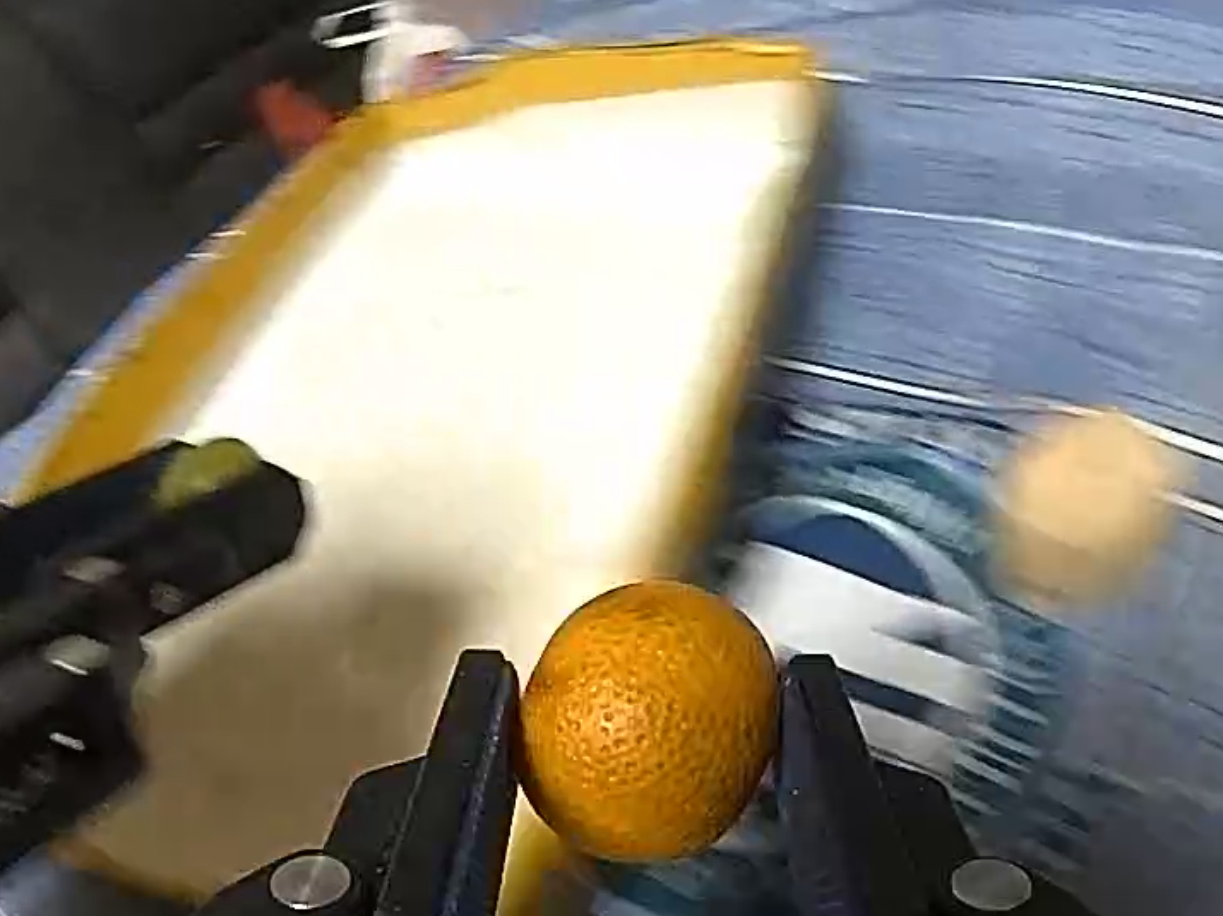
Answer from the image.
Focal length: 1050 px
1. How wide is the orange at pixel (646, 721), so I know how far to open the claw?
2.7 centimeters
2. If you stretched a string from the yellow-rimmed tray at pixel (494, 319) straight to the orange at pixel (646, 721), how long would it be?
24.1 centimeters
3. Report the depth value at the orange at pixel (646, 721).
10.3 centimeters
